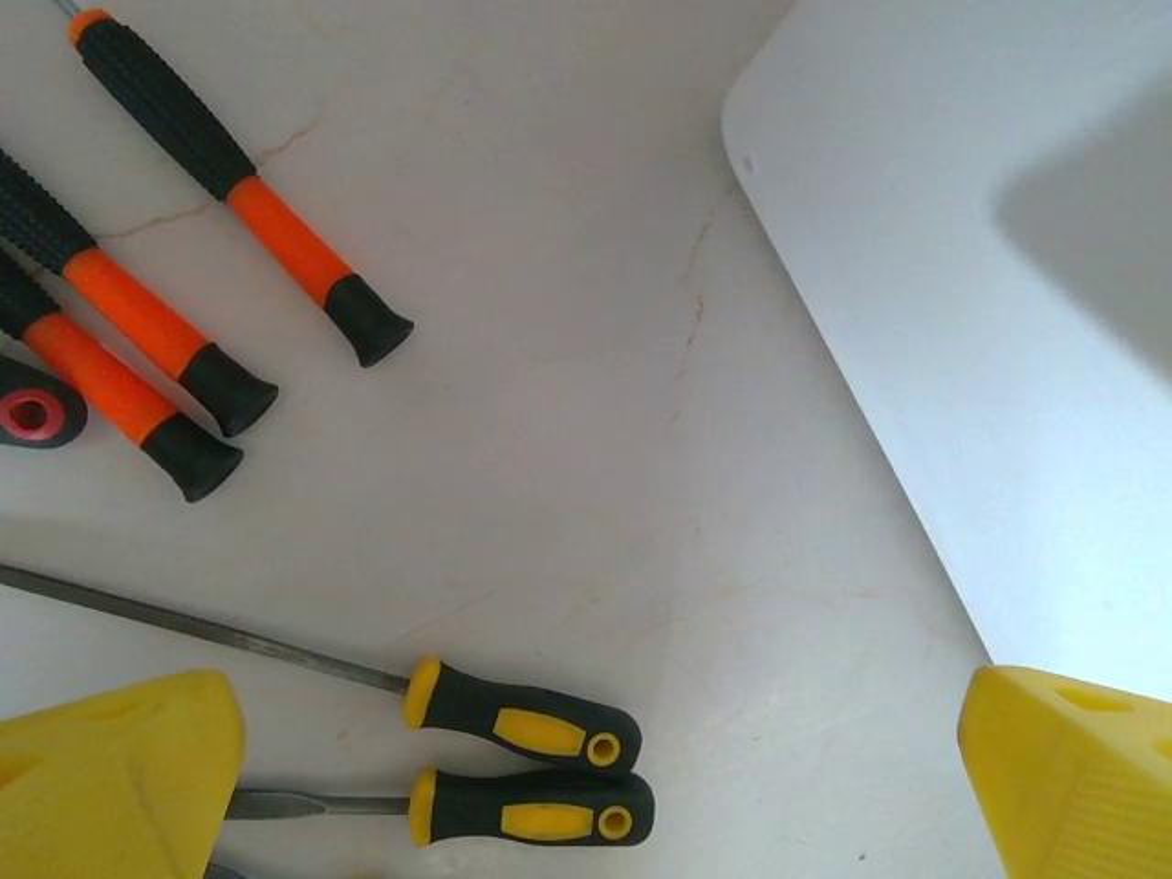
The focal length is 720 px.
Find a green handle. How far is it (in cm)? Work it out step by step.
Location: (535, 806)
Endpoints: (411, 808), (654, 808)
Size in pixels = 654 - 411 = 243 px
Physical size ≈ 6.1 cm
Depth = focal length × physical size / size in pixels = 720 × 6.1 / 243 = 18.1 cm
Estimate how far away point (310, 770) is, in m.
0.18
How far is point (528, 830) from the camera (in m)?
0.17
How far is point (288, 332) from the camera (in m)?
0.17
